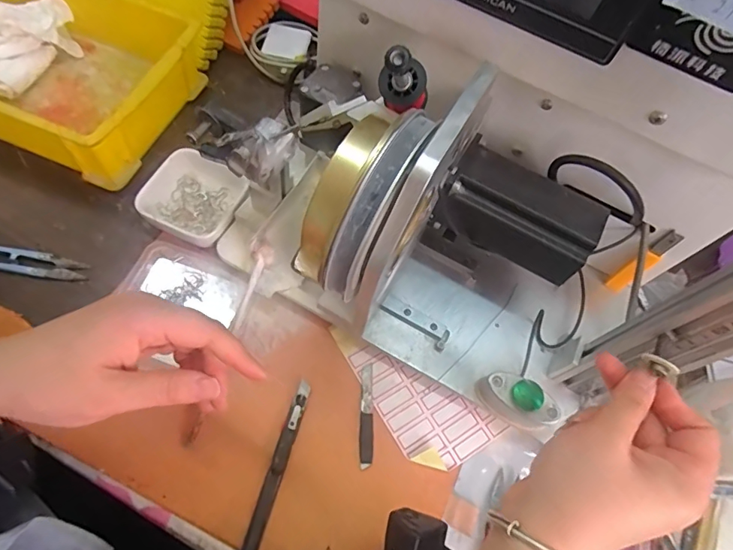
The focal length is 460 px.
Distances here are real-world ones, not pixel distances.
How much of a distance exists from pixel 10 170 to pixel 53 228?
3.21 inches

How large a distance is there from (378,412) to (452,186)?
188 millimetres

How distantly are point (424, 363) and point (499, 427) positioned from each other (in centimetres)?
8.0

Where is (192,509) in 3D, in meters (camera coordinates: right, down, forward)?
(-0.125, 0.169, 0.332)

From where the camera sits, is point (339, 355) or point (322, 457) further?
point (339, 355)

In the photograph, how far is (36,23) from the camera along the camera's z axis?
1.514ft

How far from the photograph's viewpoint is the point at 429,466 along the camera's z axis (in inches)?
14.28

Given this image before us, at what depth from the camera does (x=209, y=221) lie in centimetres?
43.3

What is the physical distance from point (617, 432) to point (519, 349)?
147 millimetres

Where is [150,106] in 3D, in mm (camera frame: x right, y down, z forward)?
(-199, -155, 423)

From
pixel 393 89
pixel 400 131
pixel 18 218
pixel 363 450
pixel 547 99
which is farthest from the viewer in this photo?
pixel 18 218

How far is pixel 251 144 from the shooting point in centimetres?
30.5

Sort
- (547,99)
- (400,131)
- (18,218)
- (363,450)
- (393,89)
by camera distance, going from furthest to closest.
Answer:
(18,218) → (363,450) → (547,99) → (393,89) → (400,131)

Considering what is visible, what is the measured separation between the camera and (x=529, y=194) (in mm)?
342

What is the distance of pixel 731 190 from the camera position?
320 millimetres

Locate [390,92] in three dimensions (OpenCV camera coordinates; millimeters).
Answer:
(14, -107, 274)

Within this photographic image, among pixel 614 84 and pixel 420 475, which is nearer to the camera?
pixel 614 84

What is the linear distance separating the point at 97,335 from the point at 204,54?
1.284 ft

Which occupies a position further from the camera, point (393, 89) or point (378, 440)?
point (378, 440)

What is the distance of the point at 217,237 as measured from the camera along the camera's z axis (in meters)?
0.41

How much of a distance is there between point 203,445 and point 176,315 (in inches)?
5.10

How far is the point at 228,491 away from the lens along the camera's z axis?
33.7cm

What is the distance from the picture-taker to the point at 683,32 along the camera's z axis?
0.741 feet
